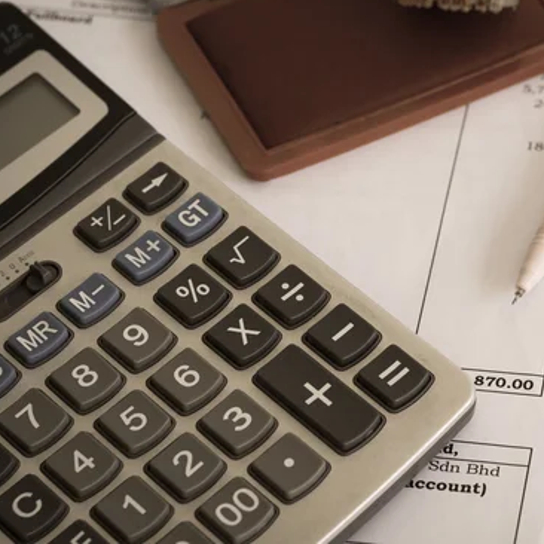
Operator: what is distance of the surface at (195, 257) to the camera
Robot: 14.2 inches
Operator: Quick sanity check: the black rubber key at (318, 400) more than 30 inches out from the camera? (yes/no)
Robot: No
Operator: Which has the larger distance to the camera, the surface at (358, 262) or the calculator number key at (186, 468)?
Robot: The surface at (358, 262)
Operator: How far does the camera sit from the surface at (110, 440)?
Robot: 13.3 inches
Operator: Distance between the black rubber key at (318, 400) and the calculator number key at (186, 468) please
Robot: 1.2 inches
Operator: distance the surface at (72, 131) and the surface at (110, 440)
Robot: 3.2 inches
